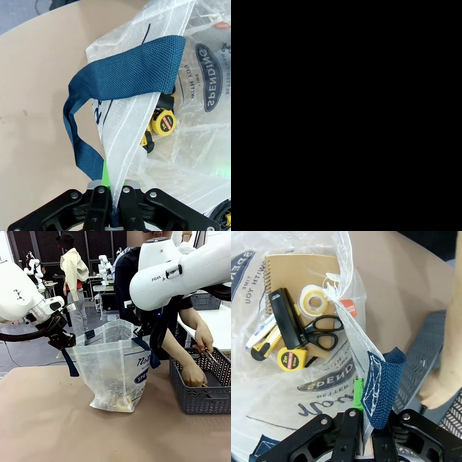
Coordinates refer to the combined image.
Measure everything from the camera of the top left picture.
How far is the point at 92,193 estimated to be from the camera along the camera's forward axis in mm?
94

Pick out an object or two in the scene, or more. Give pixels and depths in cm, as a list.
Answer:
- navy handle [127,72]: 10.6 cm

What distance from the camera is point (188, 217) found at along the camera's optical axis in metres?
0.071

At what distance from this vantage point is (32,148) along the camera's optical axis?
277 mm

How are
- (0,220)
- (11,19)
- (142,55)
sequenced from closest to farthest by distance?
(142,55), (0,220), (11,19)

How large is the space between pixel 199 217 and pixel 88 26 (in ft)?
1.150

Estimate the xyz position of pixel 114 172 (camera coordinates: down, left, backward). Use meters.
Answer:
(0.035, 0.001, -0.103)

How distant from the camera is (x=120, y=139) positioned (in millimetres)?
108

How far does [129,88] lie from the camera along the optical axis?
107mm

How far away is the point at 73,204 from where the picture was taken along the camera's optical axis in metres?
0.086

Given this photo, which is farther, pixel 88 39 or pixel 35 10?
pixel 35 10

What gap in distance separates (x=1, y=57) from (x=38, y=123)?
0.146 metres

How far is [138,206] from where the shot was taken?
82mm

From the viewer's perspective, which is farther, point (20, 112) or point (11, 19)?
point (11, 19)

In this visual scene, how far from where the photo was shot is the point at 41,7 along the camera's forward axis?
874 millimetres

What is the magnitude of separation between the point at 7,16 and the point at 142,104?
116.8 cm

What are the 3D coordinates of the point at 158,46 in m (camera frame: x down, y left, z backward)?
(-0.040, -0.024, -0.092)

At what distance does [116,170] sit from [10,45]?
309mm
